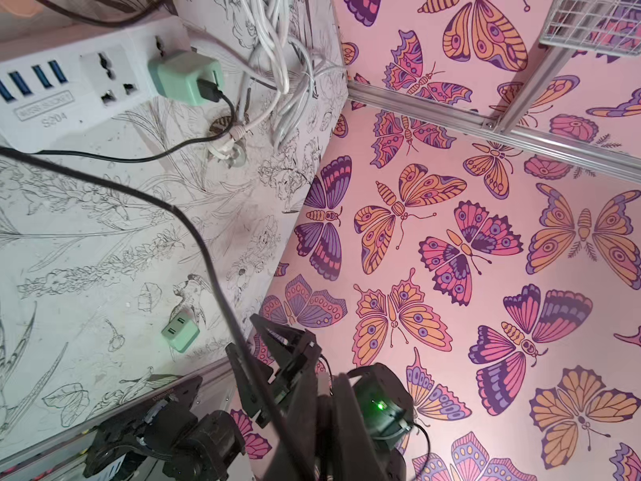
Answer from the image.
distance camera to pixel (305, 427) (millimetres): 70
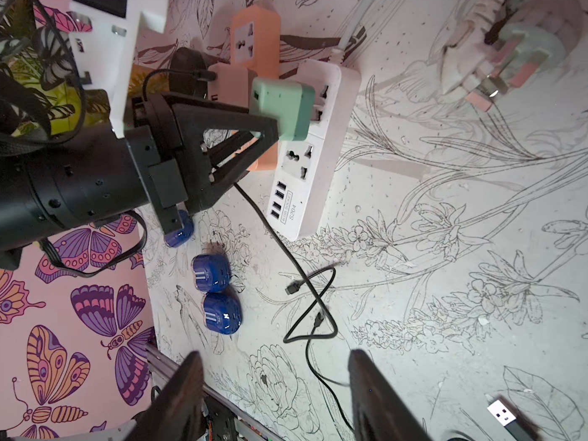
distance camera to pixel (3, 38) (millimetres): 230
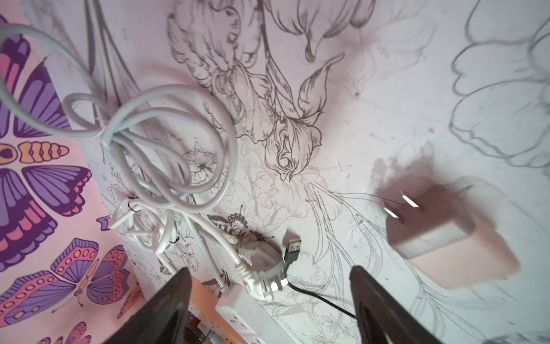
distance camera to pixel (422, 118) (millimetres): 105
